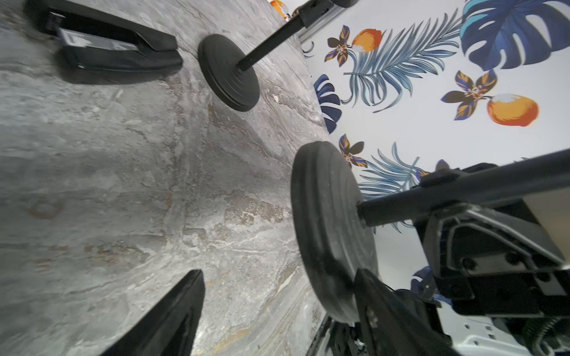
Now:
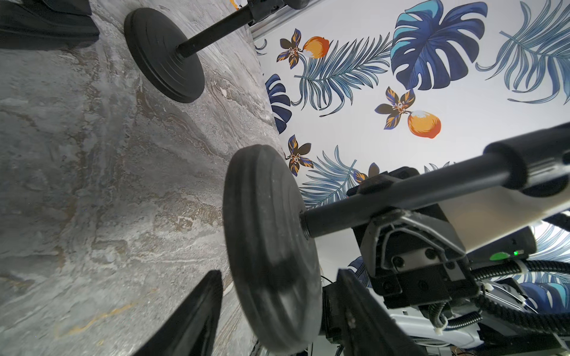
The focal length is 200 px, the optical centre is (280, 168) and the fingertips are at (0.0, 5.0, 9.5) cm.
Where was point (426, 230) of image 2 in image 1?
[502, 228]
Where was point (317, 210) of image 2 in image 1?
[374, 201]
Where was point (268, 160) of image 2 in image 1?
[327, 154]
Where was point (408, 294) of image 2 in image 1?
[483, 301]
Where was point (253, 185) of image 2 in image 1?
[315, 174]
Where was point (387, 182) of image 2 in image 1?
[452, 176]
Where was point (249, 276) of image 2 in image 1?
[312, 246]
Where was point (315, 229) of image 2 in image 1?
[372, 219]
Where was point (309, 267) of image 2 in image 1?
[364, 250]
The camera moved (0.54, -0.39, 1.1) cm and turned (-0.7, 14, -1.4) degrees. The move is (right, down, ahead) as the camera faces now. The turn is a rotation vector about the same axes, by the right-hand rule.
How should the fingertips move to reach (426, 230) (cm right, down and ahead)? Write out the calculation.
In image 1: (502, 228)
Lens distortion: small, but non-square pixels can throw off triangulation
Depth ≈ 12.5 cm
Right of the camera ≈ 9.1 cm
Down from the camera ≈ 3.7 cm
Offset = (right, down, depth) - fingertips = (9.1, 3.7, 12.5) - (0.0, 5.0, 9.5) = (9.1, -1.3, 3.0) cm
Is that point where the fingertips would close? no
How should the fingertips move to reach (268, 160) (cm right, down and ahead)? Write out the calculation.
In image 1: (327, 154)
Lens distortion: small
Corrected for the turn = (327, 154) rotated by (0.7, -14, 1.4) degrees = (278, 152)
Shift in x = 278 - 268 = 10 px
Pixels from centre = 278 - 280 = -2 px
Depth = (focal length × move right - pixels from centre × move ahead) / shift = (200 × 0.54 - (-2) × 1.1) / 10 = (108 - (-2.2)) / 10 = 110.2 / 10 = 11.0 cm
Right of the camera = (x - centre x) × depth / focal length = (268 - 280) × 11.0 / 200 = -0.7 cm
Down from the camera = (y - centre y) × depth / focal length = (160 - 168) × 11.0 / 200 = -0.4 cm
Offset = (right, down, depth) - fingertips = (-0.7, -0.4, 11.0) - (0.0, 5.0, 9.5) = (-0.7, -5.4, 1.5) cm
Is that point where the fingertips would close? no
